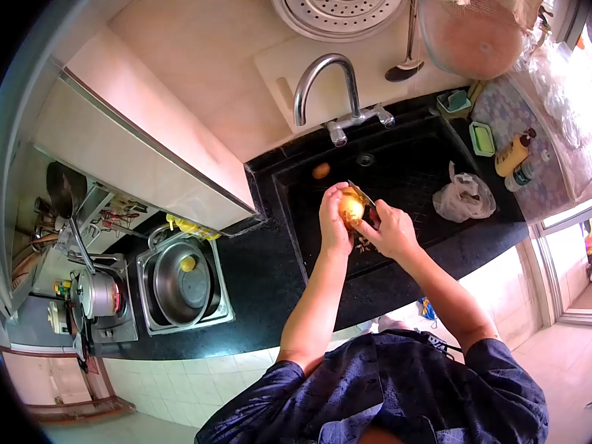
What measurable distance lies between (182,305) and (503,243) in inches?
48.10

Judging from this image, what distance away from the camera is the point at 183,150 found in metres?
0.377

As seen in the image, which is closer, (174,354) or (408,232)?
(408,232)

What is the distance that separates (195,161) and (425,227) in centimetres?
67.4

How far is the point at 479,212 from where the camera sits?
49.4 centimetres

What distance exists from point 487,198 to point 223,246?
88.3 cm

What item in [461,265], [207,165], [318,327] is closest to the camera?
[318,327]

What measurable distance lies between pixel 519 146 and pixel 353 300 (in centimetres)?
68.1

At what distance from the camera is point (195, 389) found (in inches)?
52.84

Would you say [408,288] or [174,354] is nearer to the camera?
[408,288]

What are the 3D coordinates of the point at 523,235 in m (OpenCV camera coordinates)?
(0.737, 0.045, 0.458)

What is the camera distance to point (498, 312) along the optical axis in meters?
0.932

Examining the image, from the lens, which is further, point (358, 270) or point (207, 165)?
point (358, 270)

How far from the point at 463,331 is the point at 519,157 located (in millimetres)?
537

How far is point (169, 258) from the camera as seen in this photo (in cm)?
95.9

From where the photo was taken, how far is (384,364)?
1.008 ft

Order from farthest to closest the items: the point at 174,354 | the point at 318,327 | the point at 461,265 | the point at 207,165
the point at 174,354, the point at 461,265, the point at 207,165, the point at 318,327

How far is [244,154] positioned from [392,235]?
1.693 feet

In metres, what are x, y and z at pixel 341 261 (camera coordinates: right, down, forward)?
(0.083, 0.073, 0.410)

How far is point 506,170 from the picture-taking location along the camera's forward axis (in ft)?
1.549

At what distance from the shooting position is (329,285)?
403mm

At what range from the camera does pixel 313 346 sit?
0.376 m

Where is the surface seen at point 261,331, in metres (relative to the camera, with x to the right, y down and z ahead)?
(-0.114, 0.339, 0.642)
